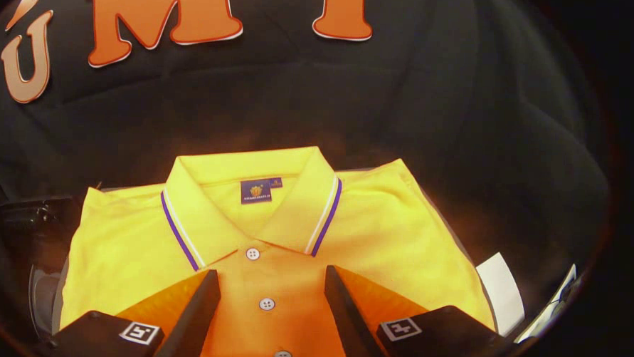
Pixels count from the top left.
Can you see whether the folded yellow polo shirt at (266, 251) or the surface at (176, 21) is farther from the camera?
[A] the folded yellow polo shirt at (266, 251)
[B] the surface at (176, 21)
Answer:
[B] the surface at (176, 21)
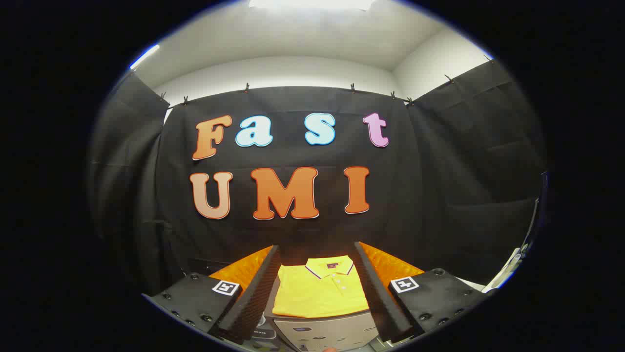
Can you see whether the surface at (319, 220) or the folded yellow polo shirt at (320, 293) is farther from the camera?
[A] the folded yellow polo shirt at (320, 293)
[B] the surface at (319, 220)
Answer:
[B] the surface at (319, 220)
